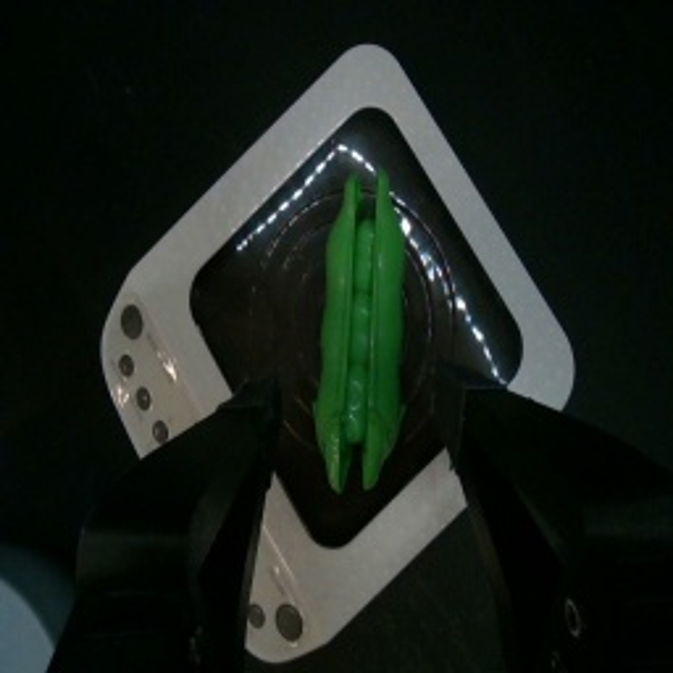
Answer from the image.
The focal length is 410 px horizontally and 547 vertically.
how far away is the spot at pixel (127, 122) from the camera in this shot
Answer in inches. Approximately 8.8 in.
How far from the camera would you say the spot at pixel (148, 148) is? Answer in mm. 221 mm or so.
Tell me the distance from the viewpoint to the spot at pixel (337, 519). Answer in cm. I'd say 18.5 cm.
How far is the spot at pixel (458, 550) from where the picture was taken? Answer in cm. Its depth is about 19.1 cm.
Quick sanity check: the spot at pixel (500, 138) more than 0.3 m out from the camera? No
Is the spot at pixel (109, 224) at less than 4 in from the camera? No
